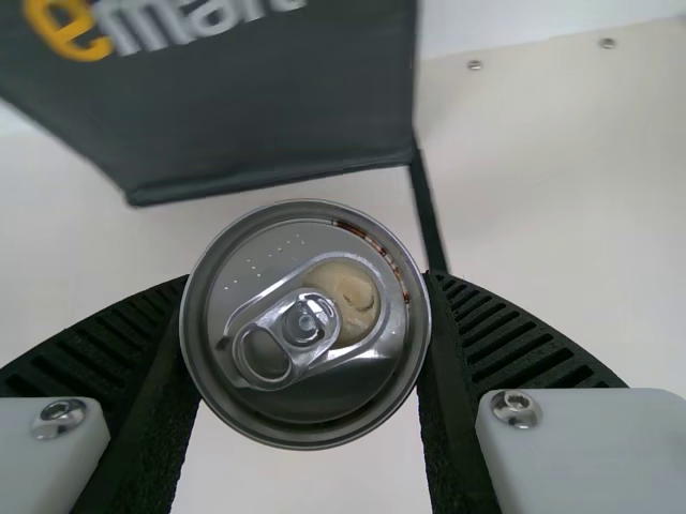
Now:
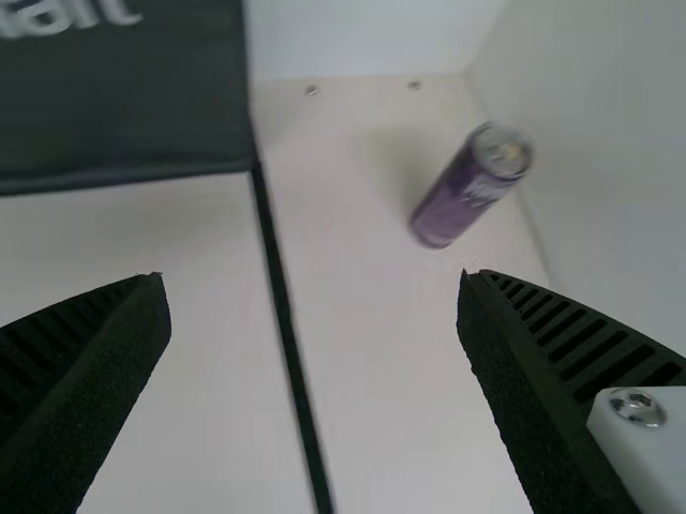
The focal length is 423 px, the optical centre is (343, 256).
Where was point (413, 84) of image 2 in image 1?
[602, 43]
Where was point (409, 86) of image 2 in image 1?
[598, 45]
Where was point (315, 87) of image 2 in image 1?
[478, 61]
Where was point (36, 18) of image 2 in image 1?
[207, 18]
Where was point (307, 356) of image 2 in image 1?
hidden
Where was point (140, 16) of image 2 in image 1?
[303, 1]
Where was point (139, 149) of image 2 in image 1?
[297, 145]
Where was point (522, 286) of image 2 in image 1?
on the gripper
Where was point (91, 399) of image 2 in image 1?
on the gripper
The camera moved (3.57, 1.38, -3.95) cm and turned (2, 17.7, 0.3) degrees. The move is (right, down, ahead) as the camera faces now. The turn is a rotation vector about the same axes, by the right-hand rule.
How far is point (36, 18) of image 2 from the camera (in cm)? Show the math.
Same point in image 1: (207, 18)
Lens distortion: small
Without the rotation = (207, 18) rotated by (-2, -17.7, -0.3) degrees = (45, 1)
Disparity in y = 1 − 18 = -17 px
Pixels from centre = 1 − 256 = -255 px
Depth = (focal length × move down − pixels from centre × move ahead) ÷ disparity = (423 × 1.38 − (-255) × (-3.95)) ÷ (-17) = (583.74 − 1007.25) ÷ (-17) = -423.51 ÷ (-17) = 24.9 cm
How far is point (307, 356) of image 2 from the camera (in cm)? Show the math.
Same point in image 1: hidden, so can't triangulate
Depth ≈ 40.1 cm
